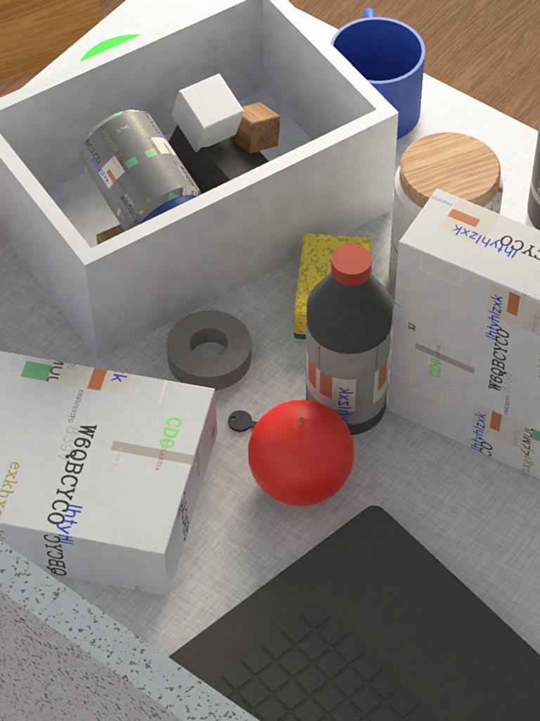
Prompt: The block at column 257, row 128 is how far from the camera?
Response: ~158cm

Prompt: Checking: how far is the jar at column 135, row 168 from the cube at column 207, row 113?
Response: ~9cm

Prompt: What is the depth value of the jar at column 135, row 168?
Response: ~150cm

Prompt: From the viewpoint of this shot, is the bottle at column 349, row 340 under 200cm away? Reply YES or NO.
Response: YES

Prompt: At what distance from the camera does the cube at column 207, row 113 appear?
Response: ~155cm

